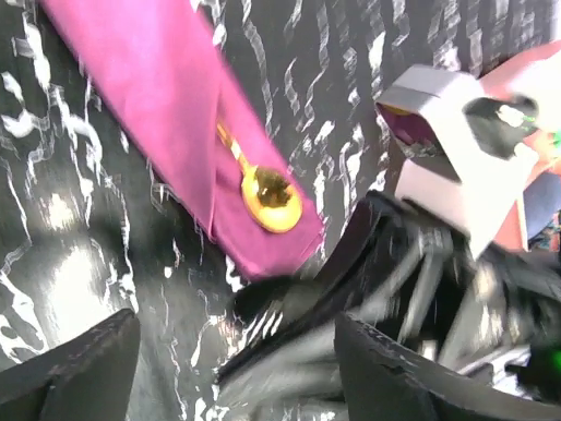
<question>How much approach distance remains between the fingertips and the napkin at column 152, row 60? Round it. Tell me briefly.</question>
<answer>Still 18cm.</answer>
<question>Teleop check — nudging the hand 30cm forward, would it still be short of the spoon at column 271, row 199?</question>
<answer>nope</answer>
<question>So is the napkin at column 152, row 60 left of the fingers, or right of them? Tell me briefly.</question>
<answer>For the napkin at column 152, row 60, it's left.</answer>
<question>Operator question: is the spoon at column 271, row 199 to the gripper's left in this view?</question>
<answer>nope</answer>
